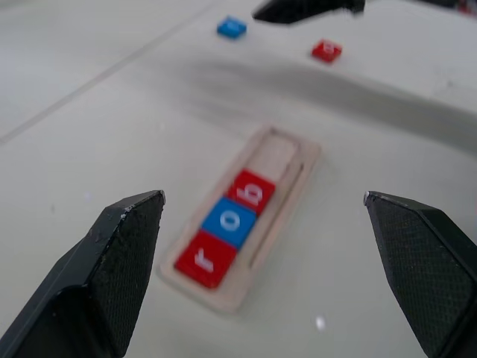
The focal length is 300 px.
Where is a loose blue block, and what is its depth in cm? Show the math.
Pixel: (232, 27)
Edge pixels: (219, 23), (245, 33)
Size in the image = √((245 − 219)² + (33 − 23)²) = 28 px
Physical size ≈ 3.5 cm
Distance = focal length × physical size / size in the image = 300 × 3.5 / 28 = 37.5 cm
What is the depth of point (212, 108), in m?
0.297
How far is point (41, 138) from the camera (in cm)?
25.0
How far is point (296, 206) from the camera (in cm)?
23.3
